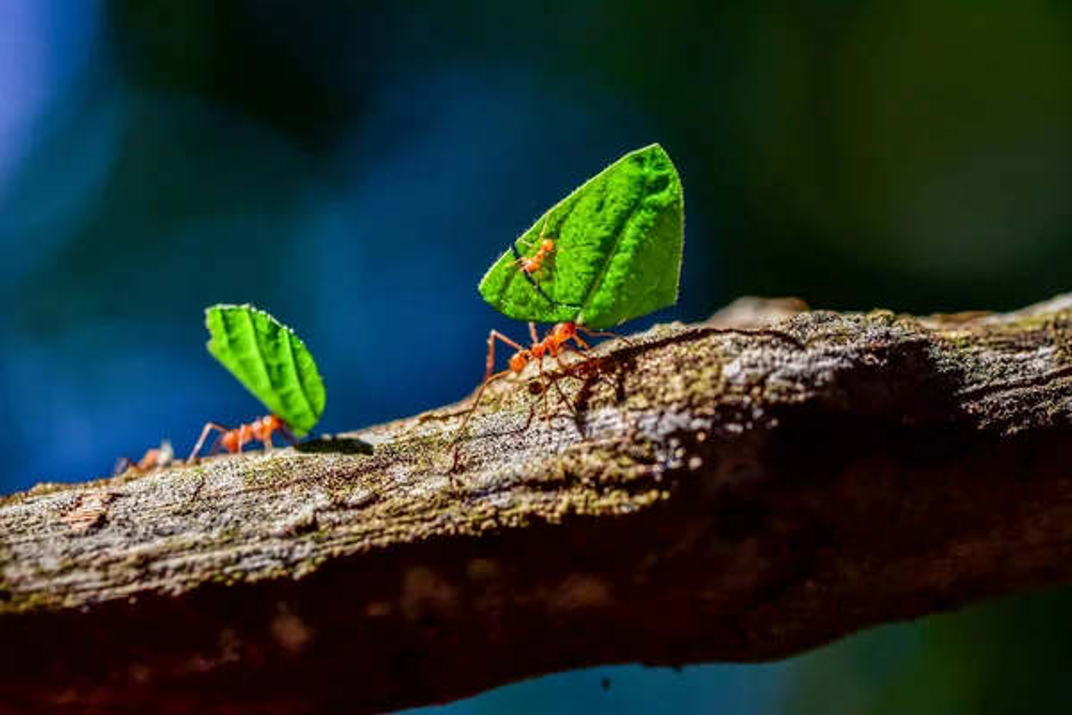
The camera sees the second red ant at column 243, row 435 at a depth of 12cm.
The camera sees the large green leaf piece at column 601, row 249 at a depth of 8cm.
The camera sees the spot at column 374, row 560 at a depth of 7cm.
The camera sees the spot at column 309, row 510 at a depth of 8cm.
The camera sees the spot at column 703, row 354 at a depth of 8cm.
